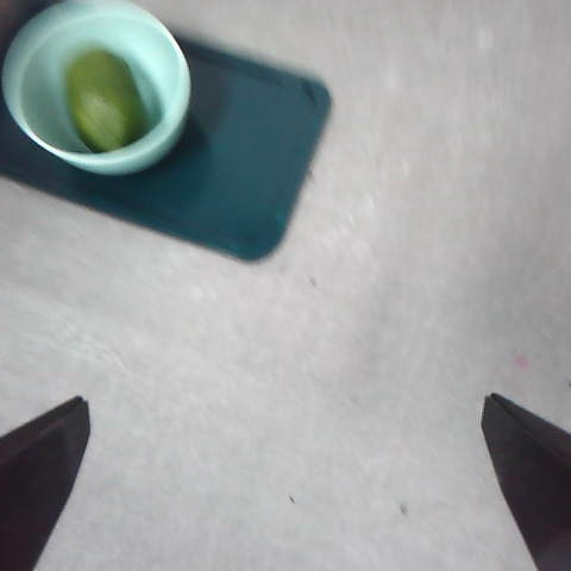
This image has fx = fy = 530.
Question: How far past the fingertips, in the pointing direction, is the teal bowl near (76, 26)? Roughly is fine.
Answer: 12 inches.

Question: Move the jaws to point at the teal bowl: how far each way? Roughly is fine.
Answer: About 6 inches left and 4 inches up.

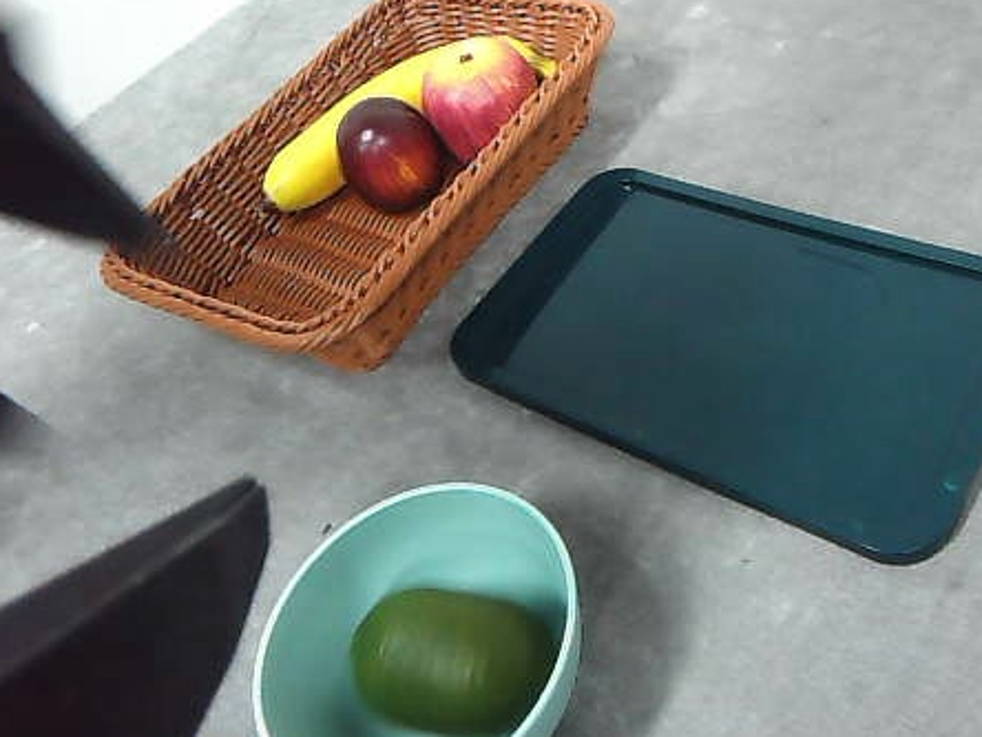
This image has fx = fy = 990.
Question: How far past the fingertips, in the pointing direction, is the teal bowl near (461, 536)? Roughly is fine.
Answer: 9 inches.

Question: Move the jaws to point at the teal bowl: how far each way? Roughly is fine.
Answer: About 3 inches left and 7 inches down.

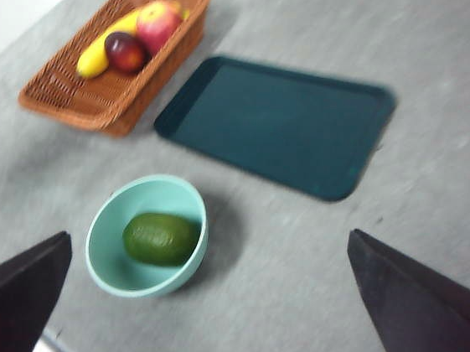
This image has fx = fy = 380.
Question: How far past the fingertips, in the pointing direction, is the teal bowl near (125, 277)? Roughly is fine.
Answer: 7 inches.

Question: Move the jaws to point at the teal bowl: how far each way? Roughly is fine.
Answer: About 3 inches left and 7 inches down.

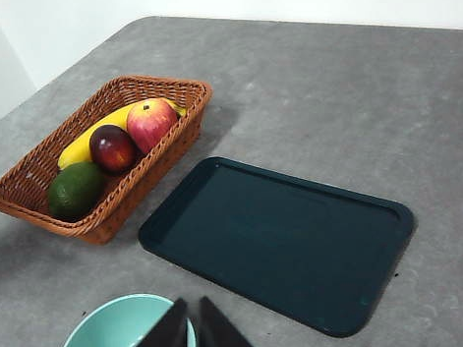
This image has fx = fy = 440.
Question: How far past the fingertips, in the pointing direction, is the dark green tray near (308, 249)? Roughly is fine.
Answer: 12 inches.

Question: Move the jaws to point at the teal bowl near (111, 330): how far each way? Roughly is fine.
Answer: About 3 inches left and 7 inches down.

